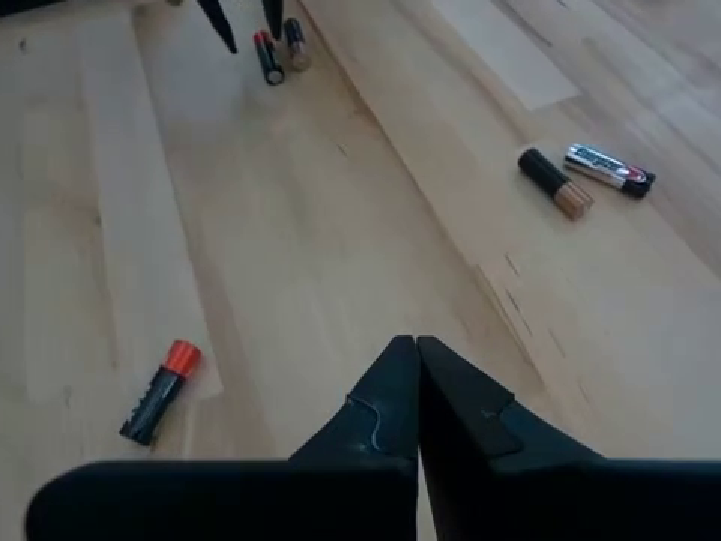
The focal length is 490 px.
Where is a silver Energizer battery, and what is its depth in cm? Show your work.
Pixel: (586, 158)
Edge pixels: (568, 153), (650, 188)
Size in pixels = sqrt((650 - 568)^2 + (188 - 153)^2) = 89 px
Real size ≈ 4.8 cm
Depth = focal length * real size / size in pixels = 490 * 4.8 / 89 = 26.4 cm
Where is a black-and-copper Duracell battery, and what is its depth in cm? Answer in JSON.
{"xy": [138, 429], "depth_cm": 21.4}
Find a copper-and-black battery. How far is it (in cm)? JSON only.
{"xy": [272, 68], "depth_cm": 34.3}
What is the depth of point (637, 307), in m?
0.241
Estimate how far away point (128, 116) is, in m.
0.343
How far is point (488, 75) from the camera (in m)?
0.339
